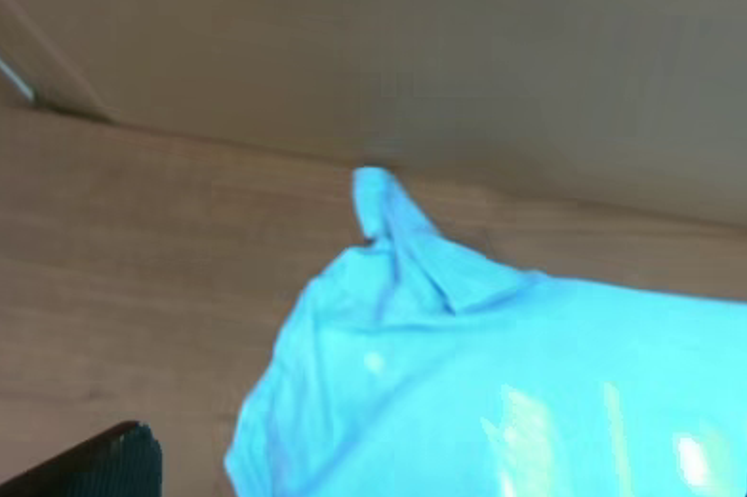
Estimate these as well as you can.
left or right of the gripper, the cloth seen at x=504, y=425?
right
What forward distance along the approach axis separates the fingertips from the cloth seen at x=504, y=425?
31.8 cm
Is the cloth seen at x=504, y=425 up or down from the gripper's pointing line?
down
